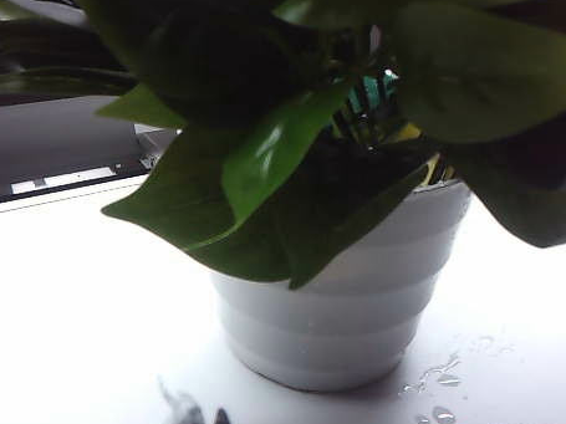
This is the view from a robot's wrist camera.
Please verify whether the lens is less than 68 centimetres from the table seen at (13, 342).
yes
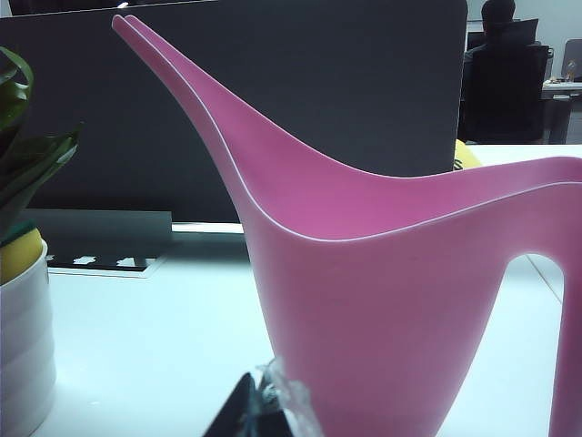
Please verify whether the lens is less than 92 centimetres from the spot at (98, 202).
yes
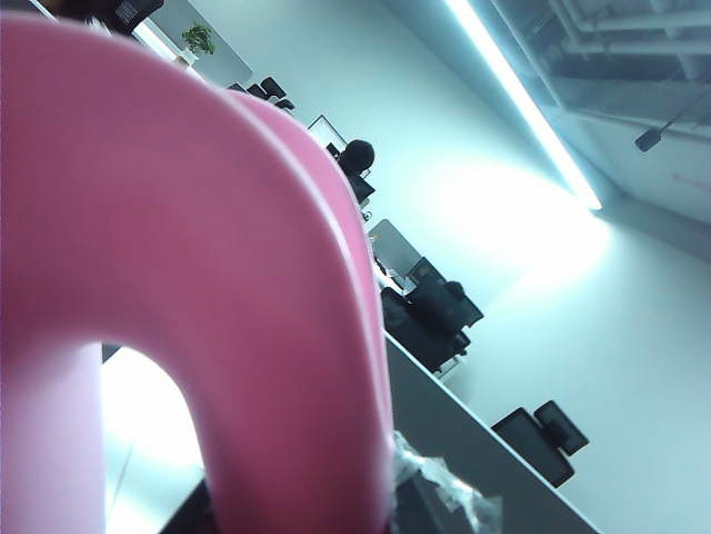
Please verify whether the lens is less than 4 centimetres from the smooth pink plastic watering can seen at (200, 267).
no
